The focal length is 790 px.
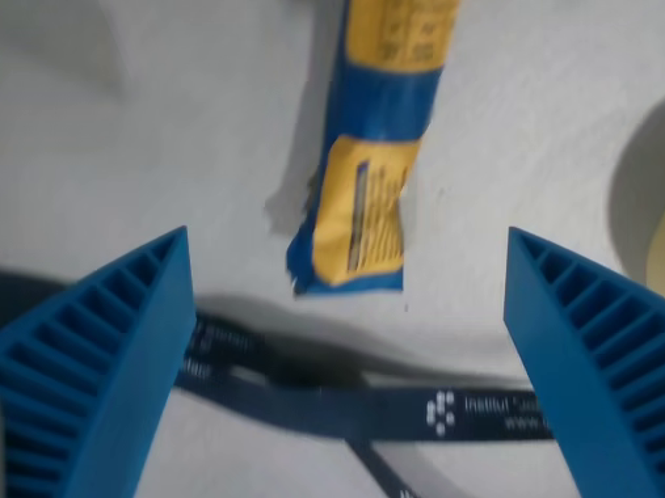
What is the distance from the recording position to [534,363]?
14.3 centimetres

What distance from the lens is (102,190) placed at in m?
0.272

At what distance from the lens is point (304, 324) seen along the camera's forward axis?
29.4cm

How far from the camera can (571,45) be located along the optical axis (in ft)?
0.832

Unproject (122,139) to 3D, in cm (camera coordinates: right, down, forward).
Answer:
(-7.0, -3.6, 26.5)

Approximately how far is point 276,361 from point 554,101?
5.26 inches

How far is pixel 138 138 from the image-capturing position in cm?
26.5

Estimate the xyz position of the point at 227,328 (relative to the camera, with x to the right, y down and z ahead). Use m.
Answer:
(-0.038, 0.029, 0.289)

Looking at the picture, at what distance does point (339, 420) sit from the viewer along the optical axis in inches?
11.32

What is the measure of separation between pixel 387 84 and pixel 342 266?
0.061m

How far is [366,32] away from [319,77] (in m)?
0.039

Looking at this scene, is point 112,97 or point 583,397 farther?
point 112,97

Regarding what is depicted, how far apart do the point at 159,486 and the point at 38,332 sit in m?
0.226

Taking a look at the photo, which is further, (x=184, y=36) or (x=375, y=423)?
(x=375, y=423)

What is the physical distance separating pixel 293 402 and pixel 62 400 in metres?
0.181

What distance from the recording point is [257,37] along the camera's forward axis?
25.2 centimetres

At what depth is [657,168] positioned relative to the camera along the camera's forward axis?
10.67 inches

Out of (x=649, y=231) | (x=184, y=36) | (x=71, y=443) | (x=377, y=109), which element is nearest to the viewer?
(x=71, y=443)

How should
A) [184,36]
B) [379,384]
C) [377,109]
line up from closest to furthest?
[377,109], [184,36], [379,384]

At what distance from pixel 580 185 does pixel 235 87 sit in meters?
0.122

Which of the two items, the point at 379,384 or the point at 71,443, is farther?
the point at 379,384

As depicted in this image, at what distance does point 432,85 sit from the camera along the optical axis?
0.229 metres

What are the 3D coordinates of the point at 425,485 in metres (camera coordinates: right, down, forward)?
(0.038, 0.096, 0.324)
